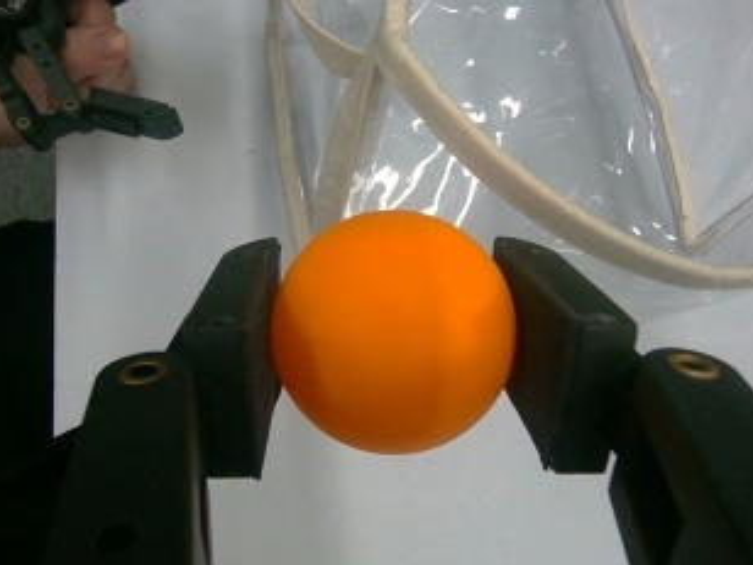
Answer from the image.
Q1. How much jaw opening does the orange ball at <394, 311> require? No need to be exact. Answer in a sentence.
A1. Edge to edge, the orange ball at <394, 311> spans 4 centimetres.

